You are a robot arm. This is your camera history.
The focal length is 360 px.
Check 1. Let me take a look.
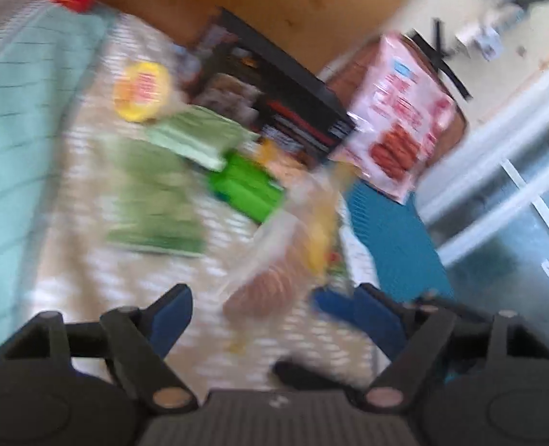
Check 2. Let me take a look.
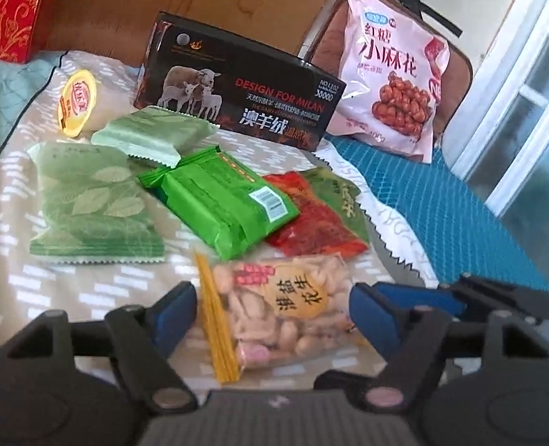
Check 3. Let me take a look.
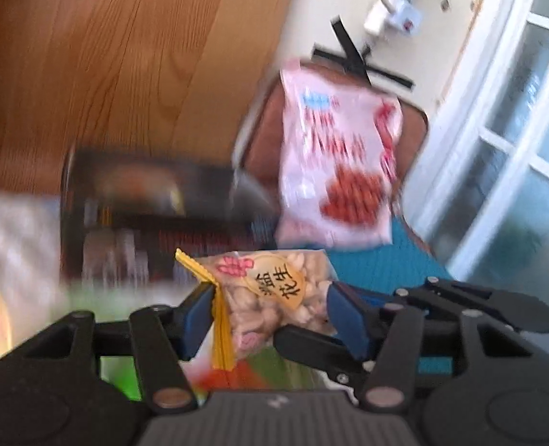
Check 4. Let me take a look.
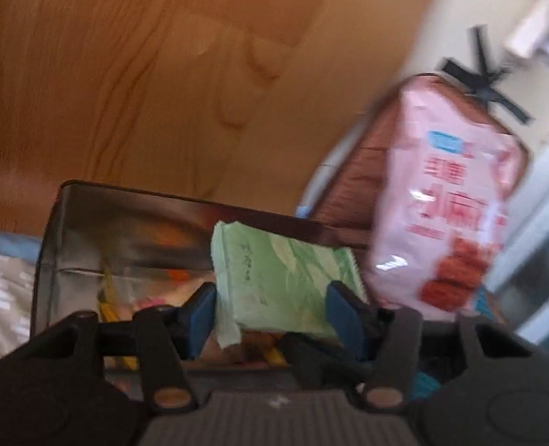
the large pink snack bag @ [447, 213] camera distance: 301 mm
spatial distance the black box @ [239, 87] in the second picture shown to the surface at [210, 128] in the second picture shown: 74 mm
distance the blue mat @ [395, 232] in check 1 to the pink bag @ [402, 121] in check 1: 176 mm
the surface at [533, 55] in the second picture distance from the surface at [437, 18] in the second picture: 251 mm
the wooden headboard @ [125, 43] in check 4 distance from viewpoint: 201 mm
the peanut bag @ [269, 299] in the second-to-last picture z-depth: 159 mm
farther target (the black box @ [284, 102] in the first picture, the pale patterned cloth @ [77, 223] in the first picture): the black box
